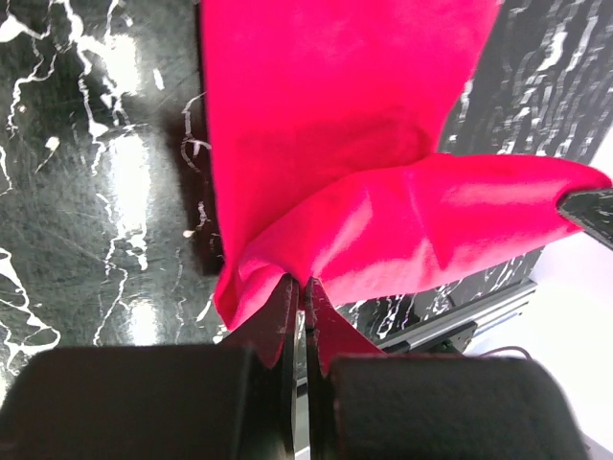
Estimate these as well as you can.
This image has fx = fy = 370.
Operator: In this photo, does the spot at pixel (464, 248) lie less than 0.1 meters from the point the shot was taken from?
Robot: No
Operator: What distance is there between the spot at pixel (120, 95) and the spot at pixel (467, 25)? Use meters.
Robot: 0.248 meters
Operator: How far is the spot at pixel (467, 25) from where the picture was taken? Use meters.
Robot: 0.276 meters
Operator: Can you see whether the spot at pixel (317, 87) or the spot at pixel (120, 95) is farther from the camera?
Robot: The spot at pixel (317, 87)
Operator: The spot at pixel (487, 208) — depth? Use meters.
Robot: 0.228 meters
